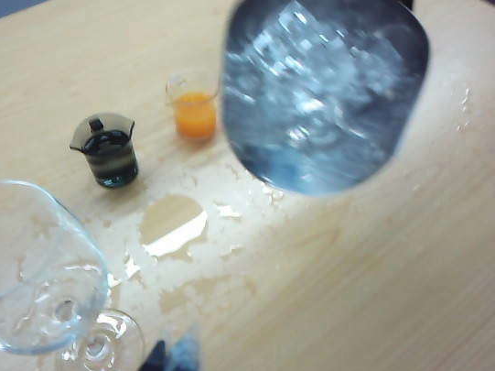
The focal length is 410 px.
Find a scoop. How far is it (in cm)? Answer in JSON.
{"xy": [310, 122], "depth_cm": 22.5}
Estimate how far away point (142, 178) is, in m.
0.465
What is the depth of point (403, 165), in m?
0.462
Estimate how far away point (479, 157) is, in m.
0.465
